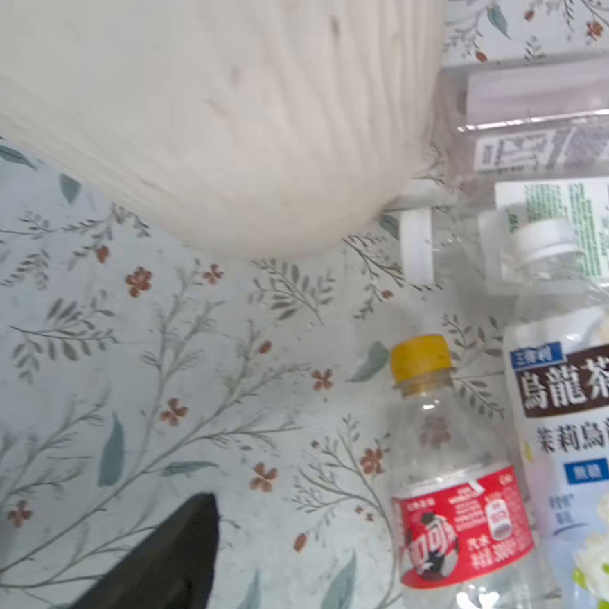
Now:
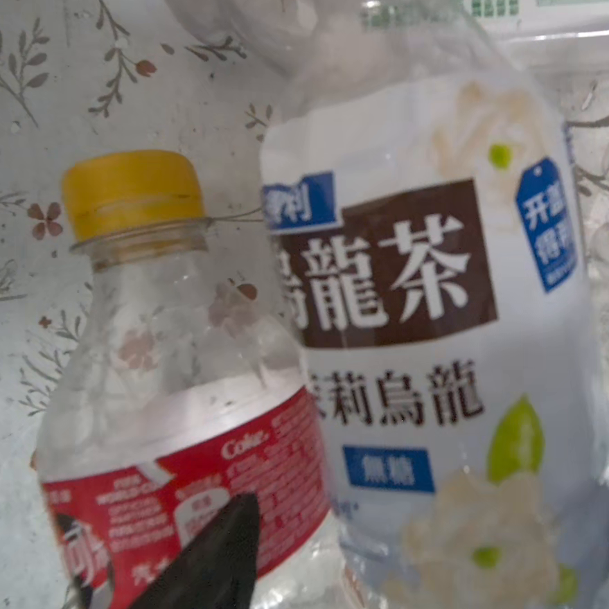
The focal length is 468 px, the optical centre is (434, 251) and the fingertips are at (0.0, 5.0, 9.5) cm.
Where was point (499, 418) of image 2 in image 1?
out of view
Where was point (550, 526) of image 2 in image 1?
out of view
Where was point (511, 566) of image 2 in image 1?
out of view
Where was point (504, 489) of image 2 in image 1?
out of view
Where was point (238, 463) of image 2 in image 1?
[506, 488]
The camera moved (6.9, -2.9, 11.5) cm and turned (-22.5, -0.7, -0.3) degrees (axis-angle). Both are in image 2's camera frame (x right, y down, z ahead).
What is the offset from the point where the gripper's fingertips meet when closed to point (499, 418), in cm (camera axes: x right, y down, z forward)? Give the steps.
Same point in image 1: out of view, so can't triangulate
Depth ≈ 7.4 cm
Right of the camera ≈ 1.0 cm
Down from the camera ≈ 2.5 cm
Offset = (right, down, depth) − fingertips = (1.0, 2.5, 7.4) − (0.0, 5.0, 9.5) = (1.0, -2.5, -2.1) cm
Is that point where the fingertips would close? no
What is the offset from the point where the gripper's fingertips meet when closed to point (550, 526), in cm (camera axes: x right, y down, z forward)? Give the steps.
Same point in image 1: out of view, so can't triangulate
Depth ≈ 7.9 cm
Right of the camera ≈ 1.9 cm
Down from the camera ≈ 4.3 cm
Offset = (right, down, depth) − fingertips = (1.9, 4.3, 7.9) − (0.0, 5.0, 9.5) = (1.9, -0.7, -1.6) cm
Is that point where the fingertips would close? maybe
